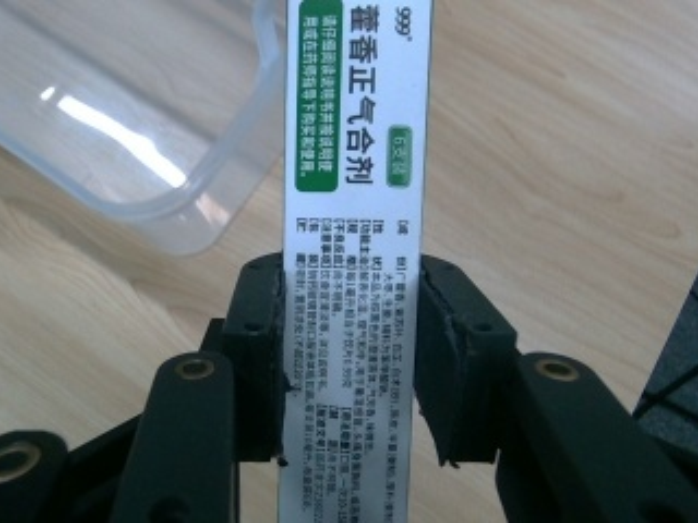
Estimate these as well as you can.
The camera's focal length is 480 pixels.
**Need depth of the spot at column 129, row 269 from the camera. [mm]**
279

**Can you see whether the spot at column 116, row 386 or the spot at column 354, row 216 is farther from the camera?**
spot at column 116, row 386

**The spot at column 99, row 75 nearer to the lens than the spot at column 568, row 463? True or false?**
False.

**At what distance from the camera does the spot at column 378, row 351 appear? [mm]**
96

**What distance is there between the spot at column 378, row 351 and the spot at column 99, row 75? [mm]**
307

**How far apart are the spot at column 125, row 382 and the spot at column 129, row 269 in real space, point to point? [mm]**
68

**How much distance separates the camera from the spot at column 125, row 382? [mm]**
265

